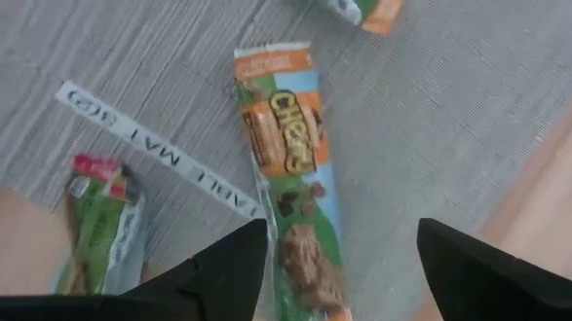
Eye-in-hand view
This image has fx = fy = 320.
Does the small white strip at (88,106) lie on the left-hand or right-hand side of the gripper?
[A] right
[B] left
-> [B] left
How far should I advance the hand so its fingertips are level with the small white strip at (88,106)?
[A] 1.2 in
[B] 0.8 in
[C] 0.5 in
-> [A] 1.2 in
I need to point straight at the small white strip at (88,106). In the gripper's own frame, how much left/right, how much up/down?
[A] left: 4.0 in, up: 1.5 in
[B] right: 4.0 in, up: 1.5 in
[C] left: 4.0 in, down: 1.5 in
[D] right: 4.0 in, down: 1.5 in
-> [A] left: 4.0 in, up: 1.5 in
